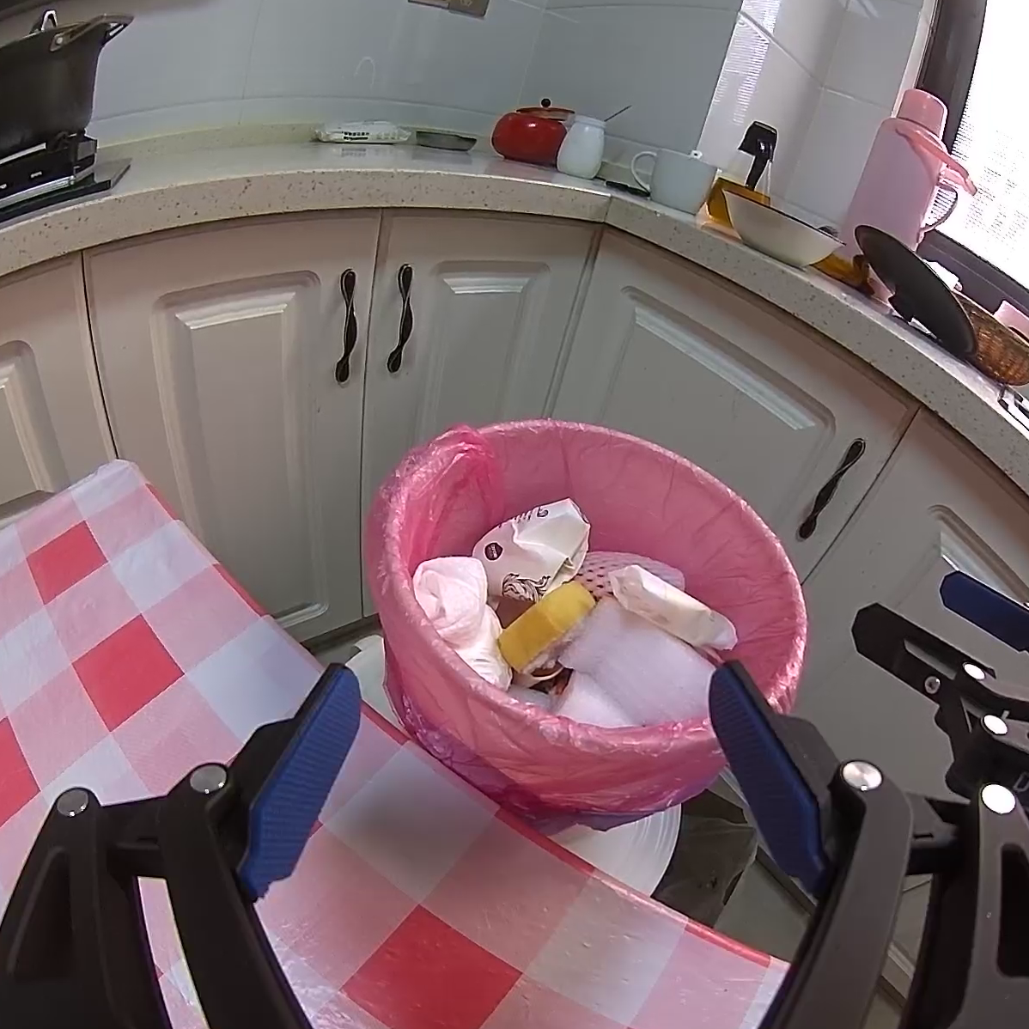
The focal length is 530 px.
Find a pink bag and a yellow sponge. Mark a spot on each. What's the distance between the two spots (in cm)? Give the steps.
Pink bag: pixel (645, 501), depth: about 38.1 cm
Yellow sponge: pixel (549, 621), depth: about 30.8 cm
Difference across the image: about 10.4 cm
Depth difference = 38.1 - 30.8 = 7.3 cm
Straight-line distance = sqrt(difference across the image^2 + depth difference^2) = sqrt(10.4^2 + 7.3^2) = 12.7 cm
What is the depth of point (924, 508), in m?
0.41
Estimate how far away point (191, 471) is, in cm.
49.0
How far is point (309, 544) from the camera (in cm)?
68.5
